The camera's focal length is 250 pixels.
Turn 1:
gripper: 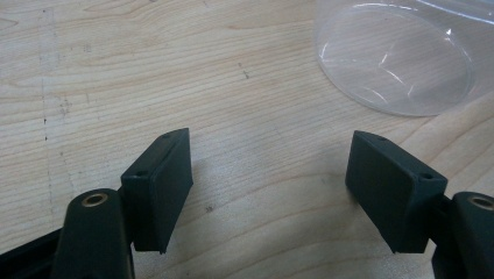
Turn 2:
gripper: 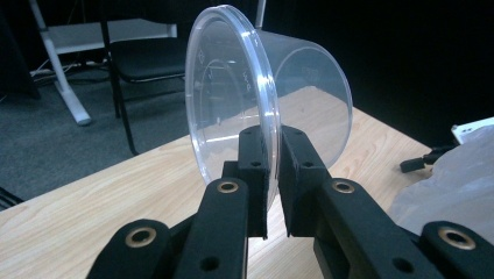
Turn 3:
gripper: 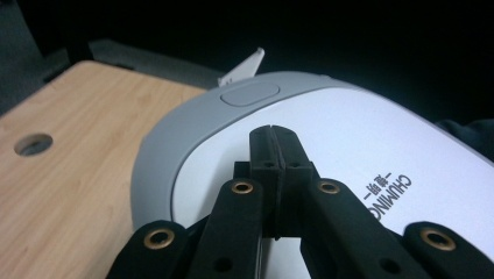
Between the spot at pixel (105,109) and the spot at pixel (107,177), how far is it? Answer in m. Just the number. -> 0.162
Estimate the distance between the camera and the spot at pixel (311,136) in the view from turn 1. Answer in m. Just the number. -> 0.118
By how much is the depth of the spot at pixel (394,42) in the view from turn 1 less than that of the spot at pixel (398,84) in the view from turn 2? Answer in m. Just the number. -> 1.107
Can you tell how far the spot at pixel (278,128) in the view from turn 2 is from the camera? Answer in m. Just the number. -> 0.096
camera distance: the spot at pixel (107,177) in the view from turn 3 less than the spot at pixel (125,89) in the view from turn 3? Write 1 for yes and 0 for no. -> 1
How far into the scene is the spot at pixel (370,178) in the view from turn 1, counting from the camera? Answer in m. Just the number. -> 0.080
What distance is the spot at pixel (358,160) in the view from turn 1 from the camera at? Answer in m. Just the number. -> 0.087
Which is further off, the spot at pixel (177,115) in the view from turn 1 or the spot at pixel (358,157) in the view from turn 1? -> spot at pixel (177,115) in the view from turn 1
